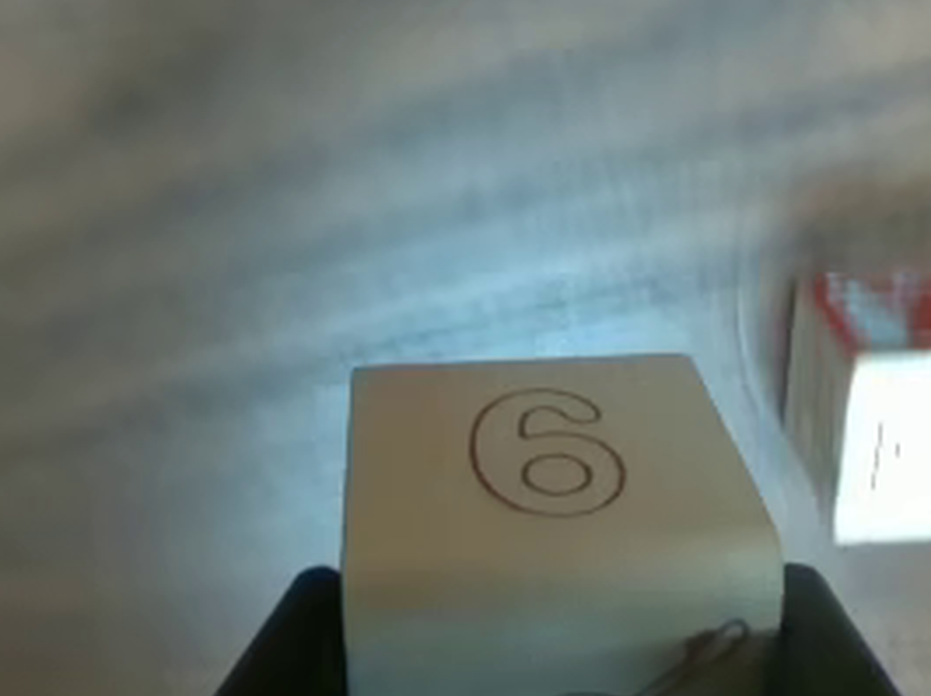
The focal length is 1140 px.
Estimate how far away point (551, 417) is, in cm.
9.8
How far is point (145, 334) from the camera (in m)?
0.180
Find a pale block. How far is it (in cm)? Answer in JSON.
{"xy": [561, 561], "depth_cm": 8.2}
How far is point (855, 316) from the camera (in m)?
0.173
